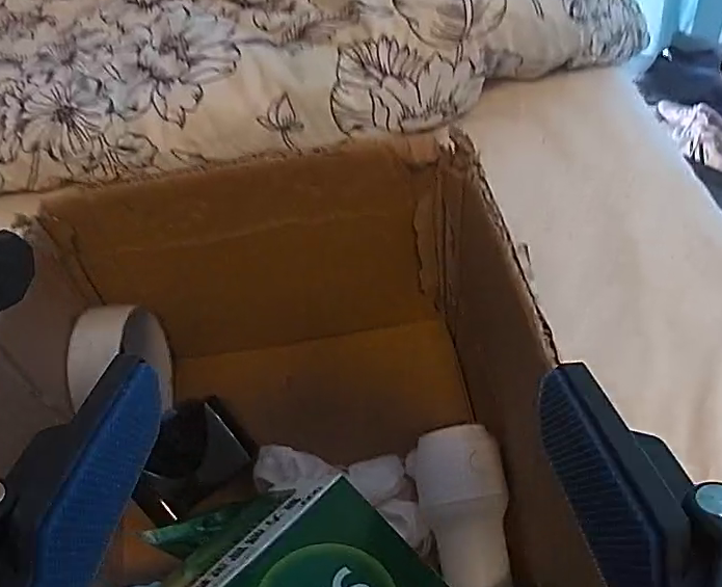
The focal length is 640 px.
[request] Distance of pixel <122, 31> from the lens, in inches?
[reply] approximately 20.6 in
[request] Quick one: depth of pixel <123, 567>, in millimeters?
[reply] approximately 312 mm
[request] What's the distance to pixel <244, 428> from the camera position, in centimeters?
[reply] approximately 36.3 cm
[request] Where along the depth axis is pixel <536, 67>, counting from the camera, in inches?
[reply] approximately 20.0 in
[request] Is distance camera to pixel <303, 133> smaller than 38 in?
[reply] yes
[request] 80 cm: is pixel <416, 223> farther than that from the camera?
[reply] no
